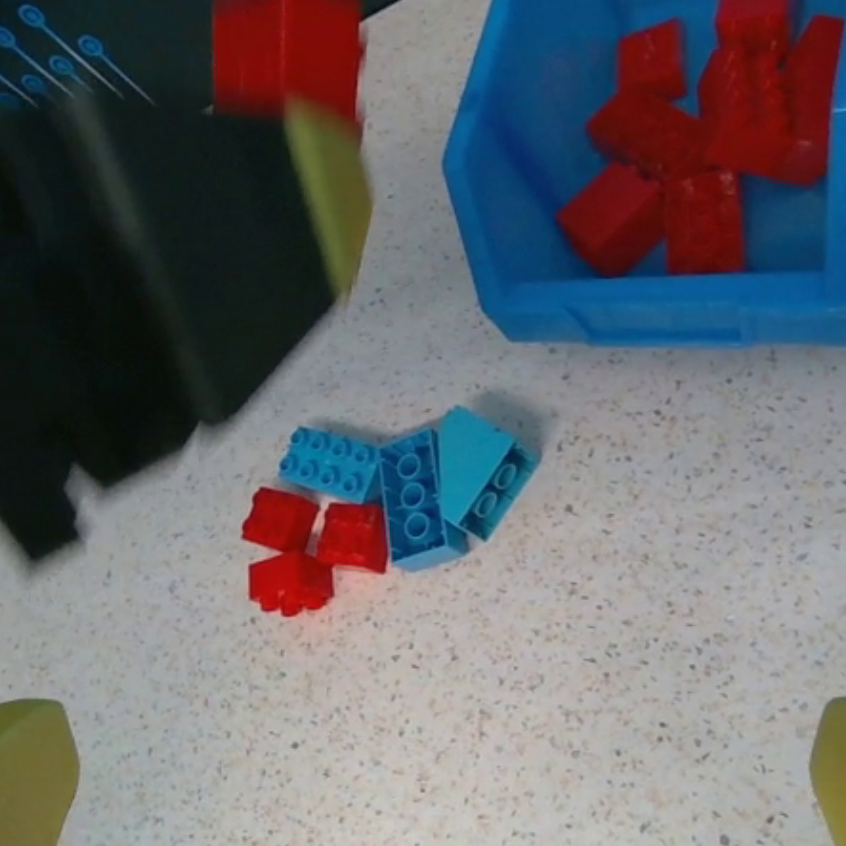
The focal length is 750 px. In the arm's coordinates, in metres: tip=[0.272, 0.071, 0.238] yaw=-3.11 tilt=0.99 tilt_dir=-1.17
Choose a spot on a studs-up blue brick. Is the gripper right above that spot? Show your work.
Studs-up blue brick: at (424, 541)
Spot straight below the gripper: (742, 776)
Gap right in the image ~ -0.123 m
Gap up in the image ~ 0.106 m
Image right, in the arm's axes = (cos(yaw), sin(yaw)) = (cos(-3.11), sin(-3.11)) = (-1.000, -0.032)
Image up, in the arm's axes = (-sin(yaw), cos(yaw)) = (0.032, -1.000)
Move = gap right * image right + gap up * image up = -0.123 * (-1.000, -0.032) + 0.106 * (0.032, -1.000) = (0.126, -0.102) m
New position = tip + move = (0.272, 0.071) + (0.126, -0.102) = (0.398, -0.031) m
Distance to move = sqrt(0.126**2 + (-0.102)**2) = 0.162 m
Lined up (within 0.02 m)? 0.162 >= 0.02, so no
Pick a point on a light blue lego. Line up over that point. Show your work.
Light blue lego: at (486, 465)
Spot straight below the gripper: (742, 776)
Gap right in the image ~ -0.083 m
Gap up in the image ~ 0.131 m
Image right, in the arm's axes = (cos(yaw), sin(yaw)) = (cos(-3.11), sin(-3.11)) = (-1.000, -0.032)
Image up, in the arm's axes = (-sin(yaw), cos(yaw)) = (0.032, -1.000)
Move = gap right * image right + gap up * image up = -0.083 * (-1.000, -0.032) + 0.131 * (0.032, -1.000) = (0.087, -0.128) m
New position = tip + move = (0.272, 0.071) + (0.087, -0.128) = (0.359, -0.057) m
Distance to move = sqrt(0.087**2 + (-0.128)**2) = 0.155 m
Lined up to begin with (within 0.02 m)? 0.155 >= 0.02, so no
